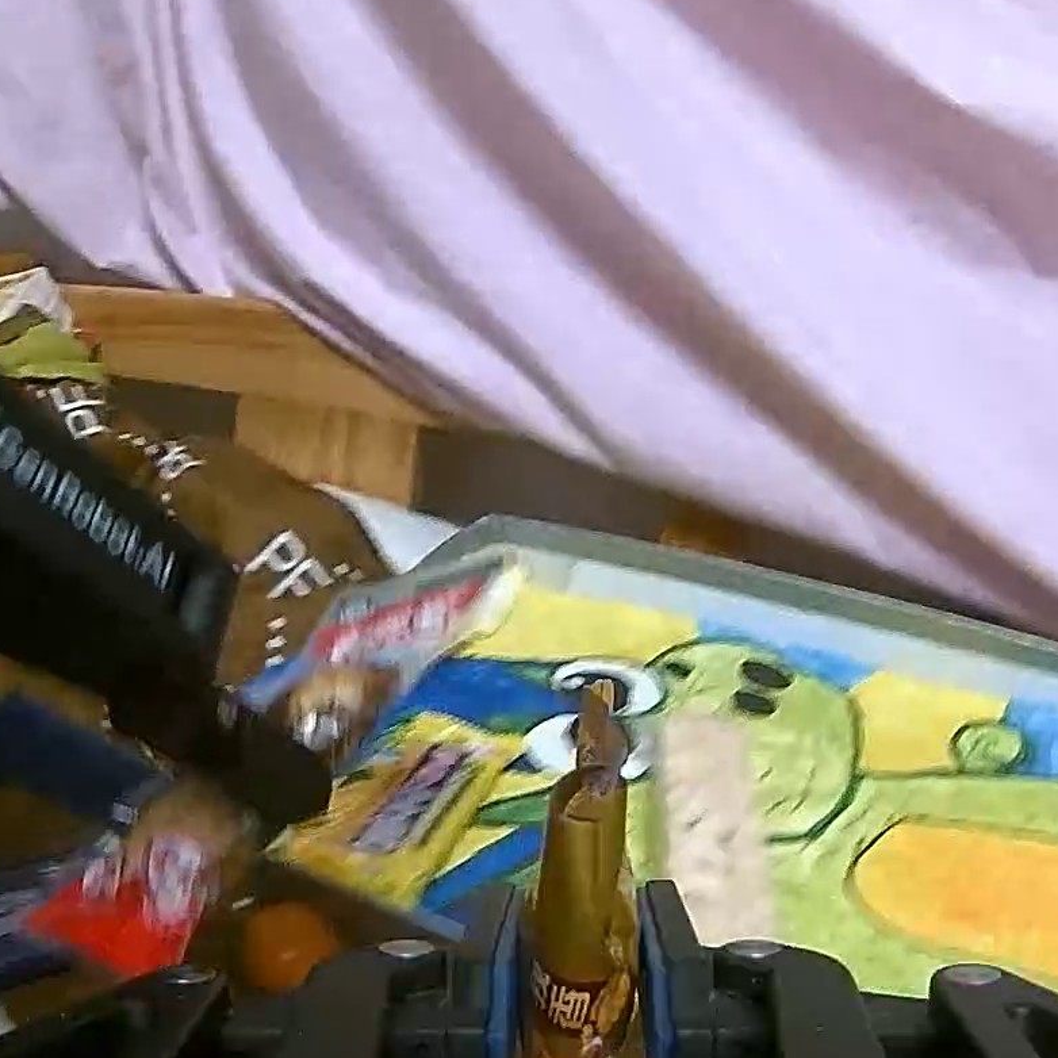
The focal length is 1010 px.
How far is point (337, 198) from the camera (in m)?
0.508
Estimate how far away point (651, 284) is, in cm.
46.5
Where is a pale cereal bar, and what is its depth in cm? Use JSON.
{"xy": [712, 813], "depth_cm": 34.9}
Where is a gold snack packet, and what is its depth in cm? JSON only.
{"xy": [579, 908], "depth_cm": 12.8}
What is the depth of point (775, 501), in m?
0.489
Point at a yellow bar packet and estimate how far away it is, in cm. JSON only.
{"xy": [421, 807], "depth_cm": 37.5}
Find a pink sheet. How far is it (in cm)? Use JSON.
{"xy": [773, 204], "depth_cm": 46.1}
